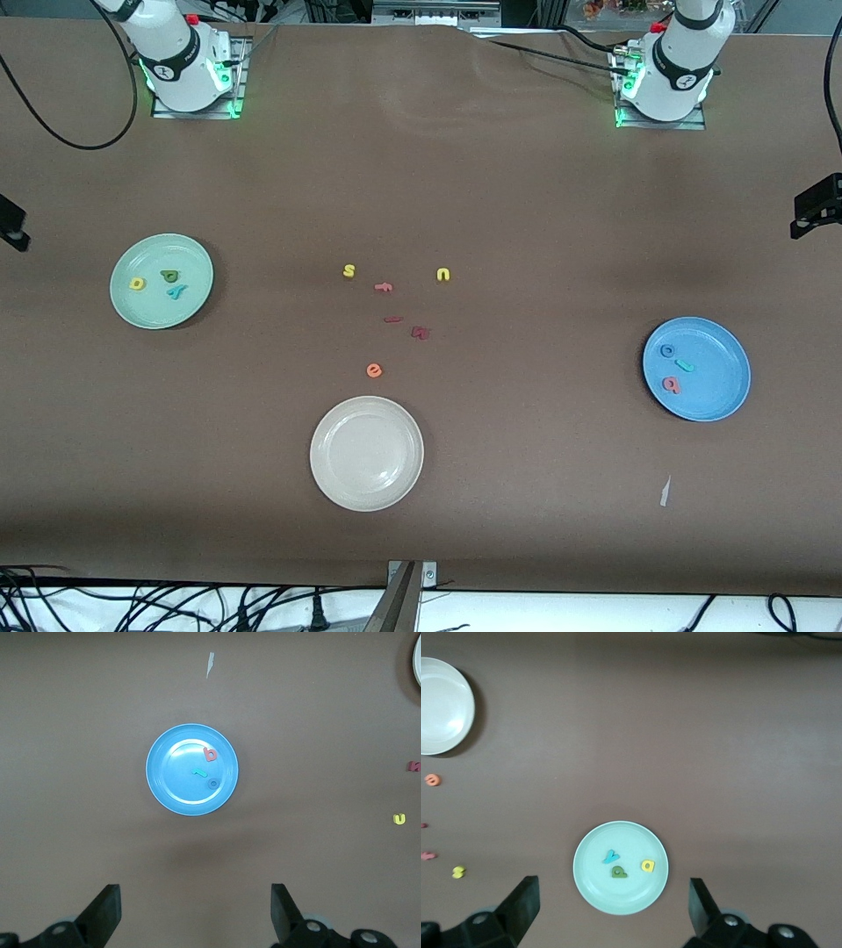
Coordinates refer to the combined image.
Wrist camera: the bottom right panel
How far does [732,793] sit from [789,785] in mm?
122

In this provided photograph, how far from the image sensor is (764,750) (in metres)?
0.54

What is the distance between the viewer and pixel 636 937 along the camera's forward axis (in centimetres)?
55.4

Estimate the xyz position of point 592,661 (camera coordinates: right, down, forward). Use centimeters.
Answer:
(-8.6, -27.5, 53.7)

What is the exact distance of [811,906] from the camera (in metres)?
0.54

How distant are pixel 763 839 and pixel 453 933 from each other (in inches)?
22.17

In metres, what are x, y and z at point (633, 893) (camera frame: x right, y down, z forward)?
(0.000, 0.221, 0.546)

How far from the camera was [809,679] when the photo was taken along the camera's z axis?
0.53m

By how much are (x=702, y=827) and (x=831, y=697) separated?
1.261 ft

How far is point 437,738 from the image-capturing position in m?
0.54

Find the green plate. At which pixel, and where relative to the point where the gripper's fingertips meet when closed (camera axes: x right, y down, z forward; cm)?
(617, 898), offset (-2.2, 17.1, 38.2)

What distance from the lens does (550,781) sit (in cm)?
54.7

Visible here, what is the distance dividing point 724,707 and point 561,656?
36.3 cm

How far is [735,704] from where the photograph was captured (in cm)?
53.4

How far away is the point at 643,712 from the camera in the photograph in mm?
538
